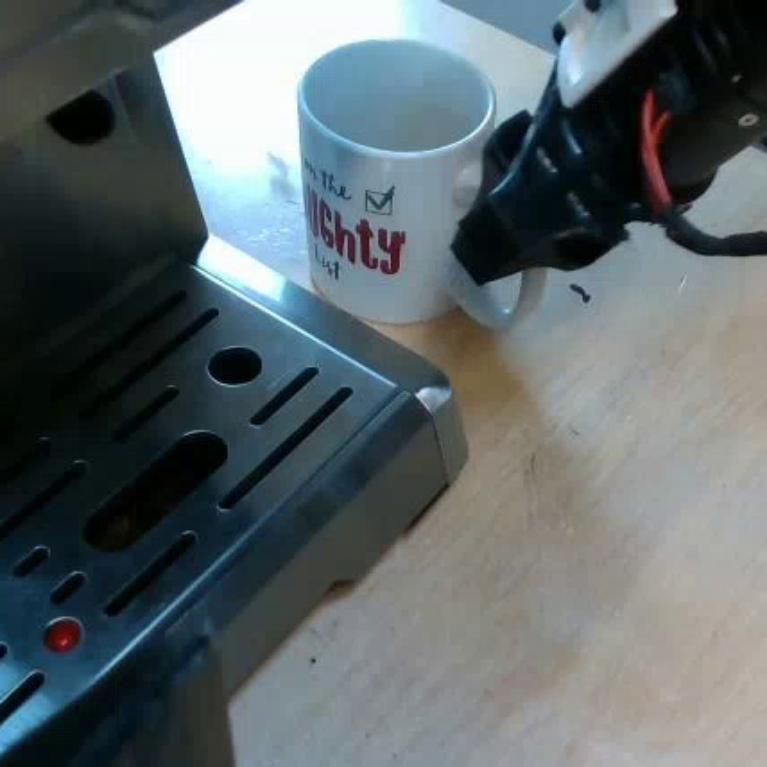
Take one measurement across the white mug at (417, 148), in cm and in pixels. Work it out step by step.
Physical span: about 11.8 cm
Opposite edges: (410, 40), (430, 317)
Apparent span = sqrt((430 - 410)^2 + (317 - 40)^2) = 278 px
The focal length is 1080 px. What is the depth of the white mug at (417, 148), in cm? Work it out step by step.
Distance = focal length * physical span / apparent span = 1080 * 11.8 / 278 = 45.8 cm
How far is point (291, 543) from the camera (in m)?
0.354
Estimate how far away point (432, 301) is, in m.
0.489
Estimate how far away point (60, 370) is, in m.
0.382
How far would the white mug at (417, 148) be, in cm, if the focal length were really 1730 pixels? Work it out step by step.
Distance = focal length * physical span / apparent span = 1730 * 11.8 / 278 = 73.4 cm
